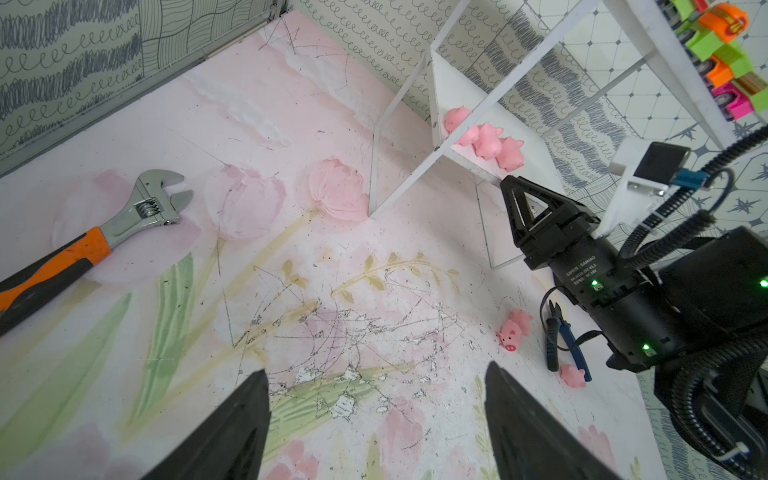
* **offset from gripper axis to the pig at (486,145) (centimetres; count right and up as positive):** [13, 3]
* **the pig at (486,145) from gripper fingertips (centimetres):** 30
